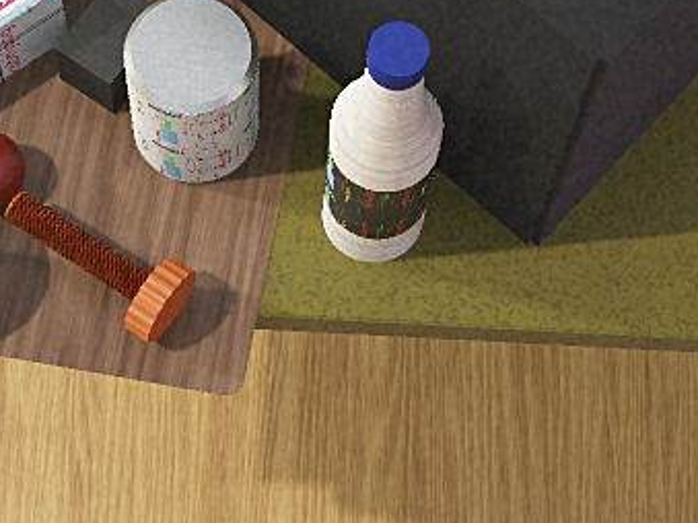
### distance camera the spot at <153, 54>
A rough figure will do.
About 111cm

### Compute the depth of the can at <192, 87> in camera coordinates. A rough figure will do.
About 110cm

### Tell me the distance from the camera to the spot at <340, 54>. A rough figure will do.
About 119cm

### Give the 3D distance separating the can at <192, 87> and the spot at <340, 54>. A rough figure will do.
About 12cm

